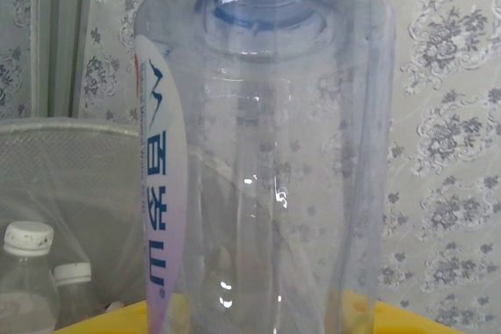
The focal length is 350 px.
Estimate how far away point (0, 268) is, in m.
0.257
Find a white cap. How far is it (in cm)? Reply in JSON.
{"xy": [27, 238], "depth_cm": 25.9}
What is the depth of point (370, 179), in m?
0.344
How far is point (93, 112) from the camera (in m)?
0.405
